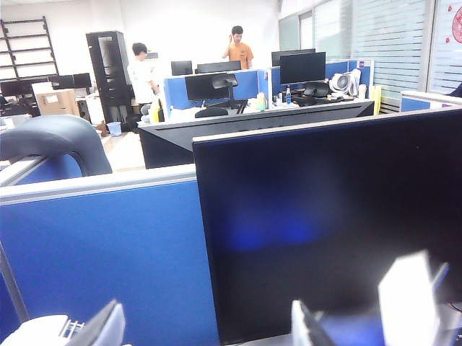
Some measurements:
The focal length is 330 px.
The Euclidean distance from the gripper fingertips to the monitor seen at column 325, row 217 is 43.4 centimetres.
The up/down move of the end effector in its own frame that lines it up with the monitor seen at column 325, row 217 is 22.3 centimetres down.
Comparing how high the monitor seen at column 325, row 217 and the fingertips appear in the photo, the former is higher.
